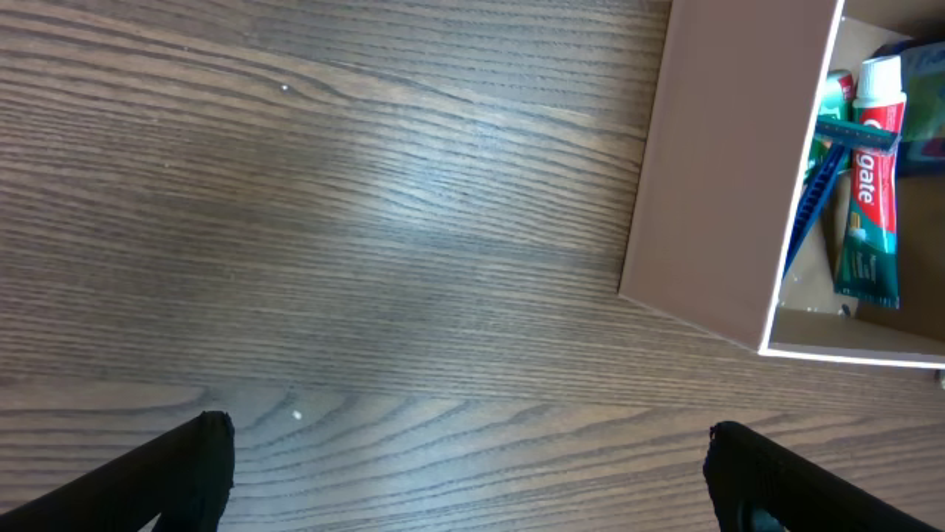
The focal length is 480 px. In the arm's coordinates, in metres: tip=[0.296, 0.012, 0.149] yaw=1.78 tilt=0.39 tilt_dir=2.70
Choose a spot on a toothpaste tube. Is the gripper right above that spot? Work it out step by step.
Toothpaste tube: at (867, 272)
Spot straight below the gripper: (397, 289)
Gap right in the picture ~ 0.281 m
Gap up in the picture ~ 0.004 m
Picture right, in the arm's axes = (cos(yaw), sin(yaw)) = (cos(1.78), sin(1.78)) = (-0.208, 0.978)
Picture up, in the arm's axes = (-sin(yaw), cos(yaw)) = (-0.978, -0.208)
Move = gap right * picture right + gap up * picture up = 0.281 * (-0.208, 0.978) + 0.004 * (-0.978, -0.208) = (-0.062, 0.274) m
Goal = tip + move = (0.296, 0.012) + (-0.062, 0.274) = (0.234, 0.286) m
Distance to move = sqrt((-0.062)**2 + 0.274**2) = 0.281 m
Lined up (within 0.02 m)? 0.281 >= 0.02, so no
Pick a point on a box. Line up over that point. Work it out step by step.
Box: at (753, 50)
Spot straight below the gripper: (397, 289)
Gap right in the picture ~ 0.143 m
Gap up in the picture ~ 0.109 m
Picture right, in the arm's axes = (cos(yaw), sin(yaw)) = (cos(1.78), sin(1.78)) = (-0.208, 0.978)
Picture up, in the arm's axes = (-sin(yaw), cos(yaw)) = (-0.978, -0.208)
Move = gap right * picture right + gap up * picture up = 0.143 * (-0.208, 0.978) + 0.109 * (-0.978, -0.208) = (-0.136, 0.117) m
Goal = tip + move = (0.296, 0.012) + (-0.136, 0.117) = (0.160, 0.129) m
Distance to move = sqrt((-0.136)**2 + 0.117**2) = 0.179 m
Already lined up (within 0.02 m)? 0.179 >= 0.02, so no
